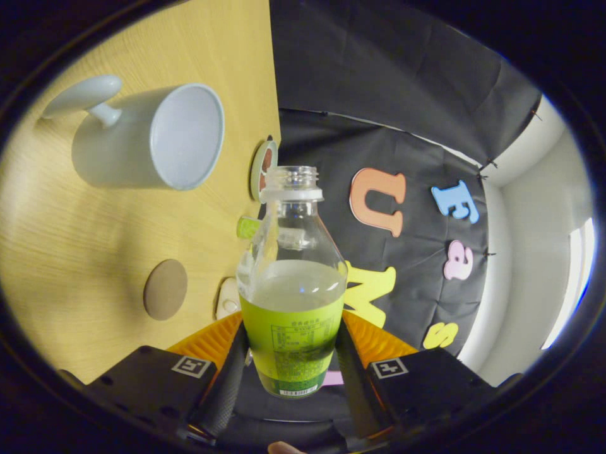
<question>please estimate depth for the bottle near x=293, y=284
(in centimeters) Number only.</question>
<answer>9.4</answer>
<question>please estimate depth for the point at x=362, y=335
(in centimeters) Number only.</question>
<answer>9.9</answer>
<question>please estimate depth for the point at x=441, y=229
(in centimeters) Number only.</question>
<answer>83.7</answer>
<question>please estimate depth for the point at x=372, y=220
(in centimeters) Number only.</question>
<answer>80.5</answer>
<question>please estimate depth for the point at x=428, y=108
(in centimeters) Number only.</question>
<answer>67.5</answer>
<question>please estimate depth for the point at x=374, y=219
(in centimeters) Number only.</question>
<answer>80.7</answer>
